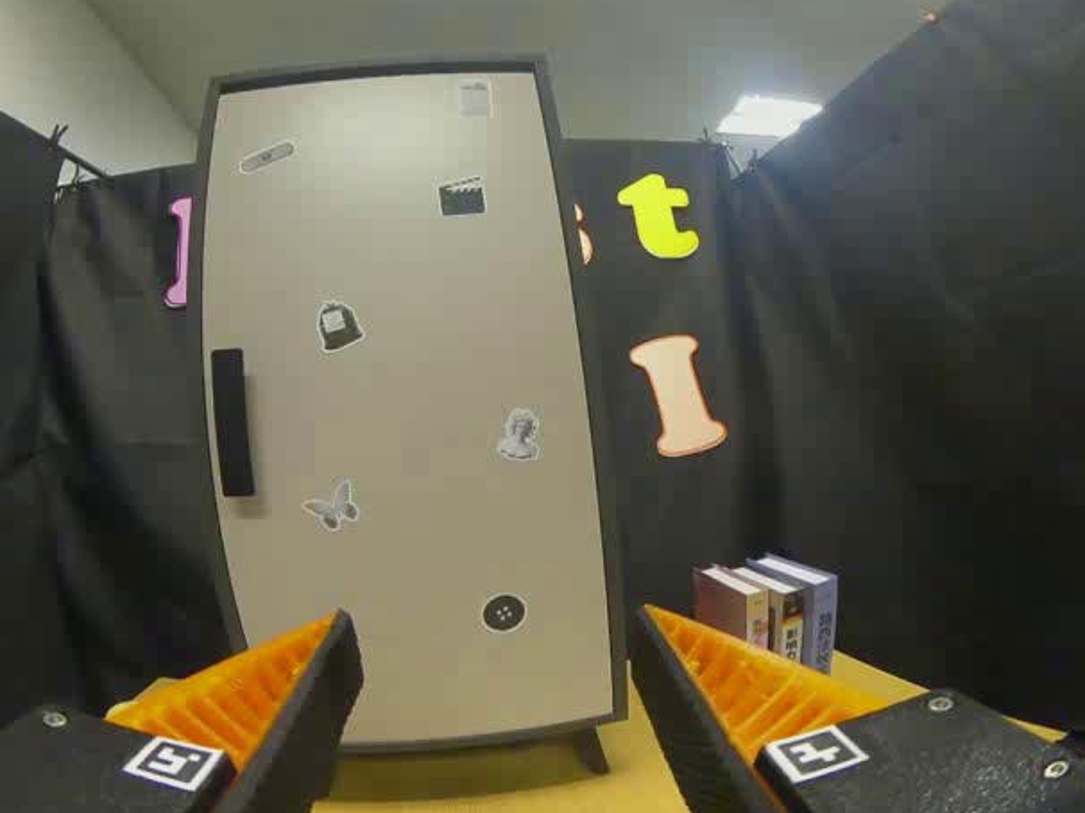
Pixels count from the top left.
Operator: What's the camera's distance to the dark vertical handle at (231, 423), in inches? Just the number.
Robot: 18.1
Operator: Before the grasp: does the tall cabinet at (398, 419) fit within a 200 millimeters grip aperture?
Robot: no
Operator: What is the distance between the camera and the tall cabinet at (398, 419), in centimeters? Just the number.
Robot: 49.7
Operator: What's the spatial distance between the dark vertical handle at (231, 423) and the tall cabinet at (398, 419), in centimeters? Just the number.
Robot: 14.5
